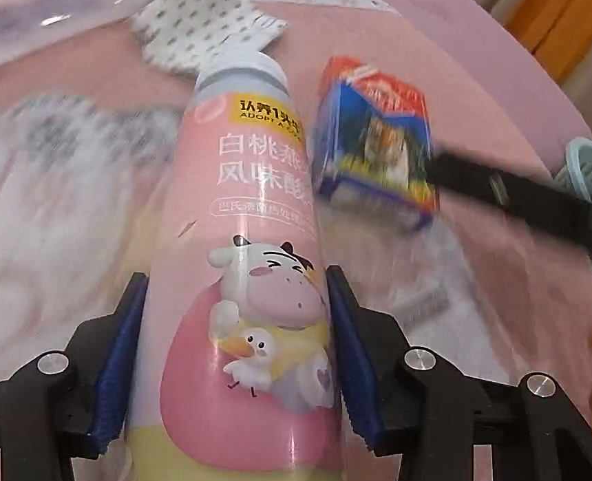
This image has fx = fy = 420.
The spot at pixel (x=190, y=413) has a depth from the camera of 76 millimetres.
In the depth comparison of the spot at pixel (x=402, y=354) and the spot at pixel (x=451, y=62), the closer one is the spot at pixel (x=402, y=354).
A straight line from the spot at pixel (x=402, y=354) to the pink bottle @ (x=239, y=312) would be 35 millimetres long.
